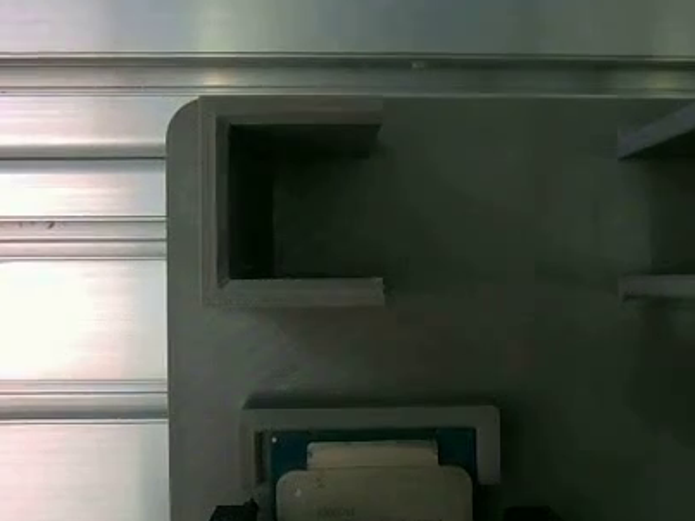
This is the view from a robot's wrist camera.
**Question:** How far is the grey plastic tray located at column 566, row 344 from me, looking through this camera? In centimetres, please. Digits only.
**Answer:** 16.3

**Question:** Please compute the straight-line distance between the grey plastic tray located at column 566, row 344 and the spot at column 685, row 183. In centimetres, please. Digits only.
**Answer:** 4.8

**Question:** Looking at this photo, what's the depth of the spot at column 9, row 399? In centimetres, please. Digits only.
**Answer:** 16.5

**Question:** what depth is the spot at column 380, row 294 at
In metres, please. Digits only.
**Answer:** 0.123

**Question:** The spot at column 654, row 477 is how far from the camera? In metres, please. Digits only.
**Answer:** 0.164

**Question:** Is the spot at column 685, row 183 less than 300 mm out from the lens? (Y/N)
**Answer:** Y

